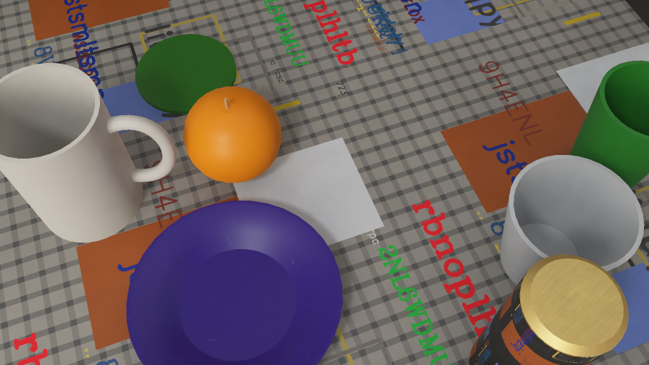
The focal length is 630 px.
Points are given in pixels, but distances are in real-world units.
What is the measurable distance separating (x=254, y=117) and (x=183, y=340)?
0.533ft

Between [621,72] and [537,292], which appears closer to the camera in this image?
[537,292]

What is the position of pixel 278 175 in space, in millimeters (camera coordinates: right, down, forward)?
(-37, -5, 501)

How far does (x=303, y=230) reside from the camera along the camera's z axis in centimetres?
45.7

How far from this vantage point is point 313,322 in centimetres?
42.8

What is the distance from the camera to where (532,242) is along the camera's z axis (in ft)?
1.537

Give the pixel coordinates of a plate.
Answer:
[235, 290]

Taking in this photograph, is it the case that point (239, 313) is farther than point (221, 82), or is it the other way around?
point (221, 82)

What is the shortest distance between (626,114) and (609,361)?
17.5 cm

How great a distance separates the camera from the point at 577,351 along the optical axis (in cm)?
29.9

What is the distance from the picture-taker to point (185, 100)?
0.534 meters

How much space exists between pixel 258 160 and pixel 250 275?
84 millimetres

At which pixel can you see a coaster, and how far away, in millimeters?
(183, 72), 549 millimeters

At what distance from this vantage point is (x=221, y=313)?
43.9 centimetres

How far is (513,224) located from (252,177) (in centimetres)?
19.2

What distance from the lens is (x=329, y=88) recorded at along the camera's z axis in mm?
546

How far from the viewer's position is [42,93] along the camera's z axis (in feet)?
1.417

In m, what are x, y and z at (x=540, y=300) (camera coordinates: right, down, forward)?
(0.106, 0.058, 0.309)

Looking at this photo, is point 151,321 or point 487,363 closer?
point 487,363

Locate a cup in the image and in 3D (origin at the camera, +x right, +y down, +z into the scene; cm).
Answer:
(569,215), at (17.9, 2.4, 45.8)
